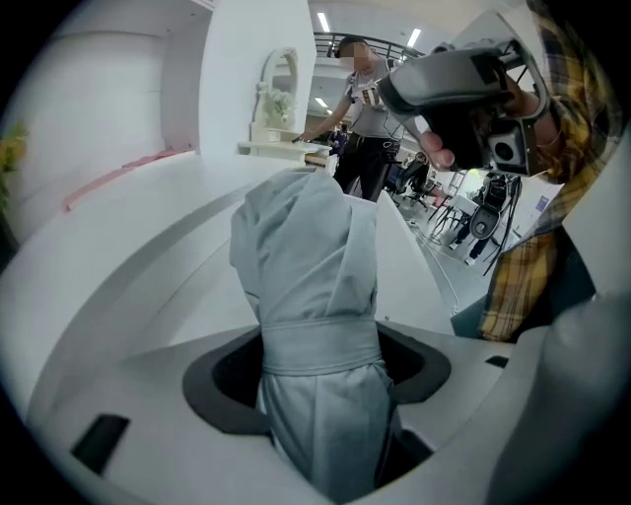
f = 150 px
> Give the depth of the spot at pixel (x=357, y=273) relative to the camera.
9.1 centimetres
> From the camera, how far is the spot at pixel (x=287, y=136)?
100.1 centimetres
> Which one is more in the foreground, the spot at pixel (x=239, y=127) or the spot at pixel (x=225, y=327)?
the spot at pixel (x=225, y=327)
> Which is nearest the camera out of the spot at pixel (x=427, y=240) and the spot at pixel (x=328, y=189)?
the spot at pixel (x=328, y=189)
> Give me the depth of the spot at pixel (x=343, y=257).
9.1 centimetres
